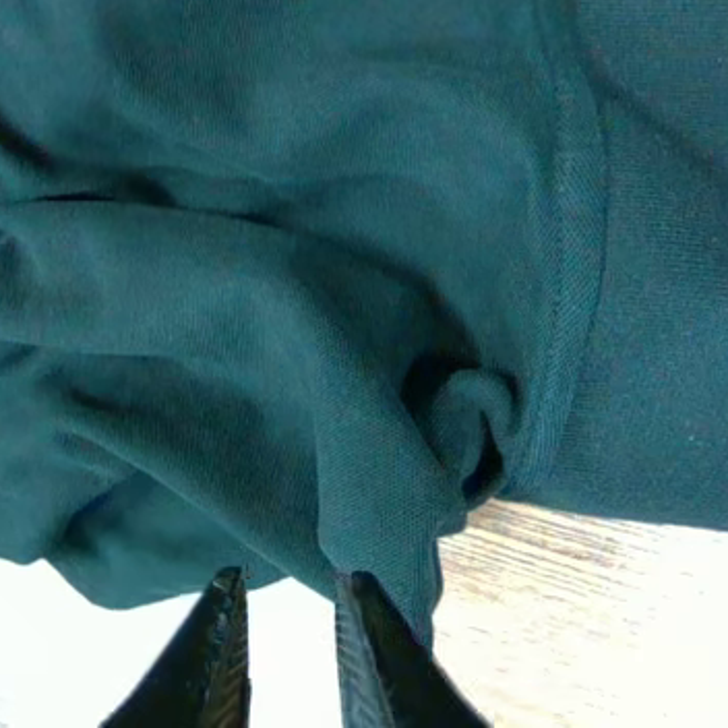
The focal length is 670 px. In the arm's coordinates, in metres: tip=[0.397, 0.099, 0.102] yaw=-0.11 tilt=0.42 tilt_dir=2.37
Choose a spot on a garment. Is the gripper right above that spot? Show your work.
Garment: at (172, 280)
Going straight down, the gripper lands at: (404, 454)
Offset right in the picture ~ -0.073 m
Offset up in the picture ~ 0.038 m
Picture right, in the arm's axes = (cos(yaw), sin(yaw)) = (cos(-0.11), sin(-0.11)) = (0.994, -0.110)
Picture up, in the arm's axes = (-sin(yaw), cos(yaw)) = (0.110, 0.994)
Move = offset right * picture right + offset up * picture up = -0.073 * (0.994, -0.110) + 0.038 * (0.110, 0.994) = (-0.068, 0.046) m
Goal = tip + move = (0.397, 0.099) + (-0.068, 0.046) = (0.329, 0.145) m
Distance to move = sqrt((-0.068)**2 + 0.046**2) = 0.082 m
Lined up (within 0.02 m)? 0.082 >= 0.02, so no
